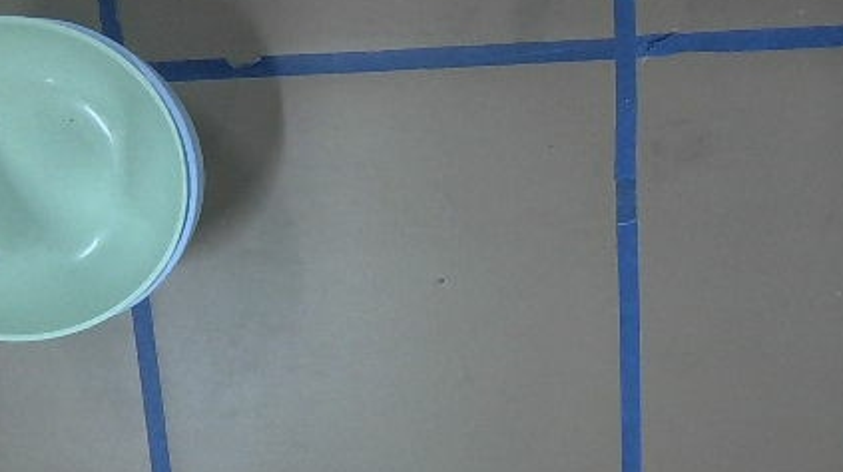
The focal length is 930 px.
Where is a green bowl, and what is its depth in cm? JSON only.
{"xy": [22, 166], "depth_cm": 43.7}
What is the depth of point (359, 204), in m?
0.46
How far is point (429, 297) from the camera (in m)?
0.47
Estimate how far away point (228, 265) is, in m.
0.47
